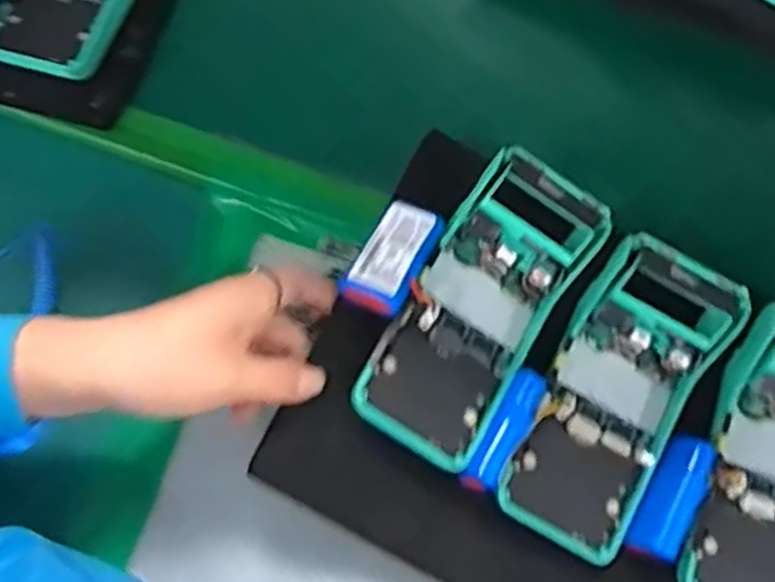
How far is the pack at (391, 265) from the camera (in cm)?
41.8
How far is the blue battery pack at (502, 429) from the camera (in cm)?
41.3
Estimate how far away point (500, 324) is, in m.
0.383
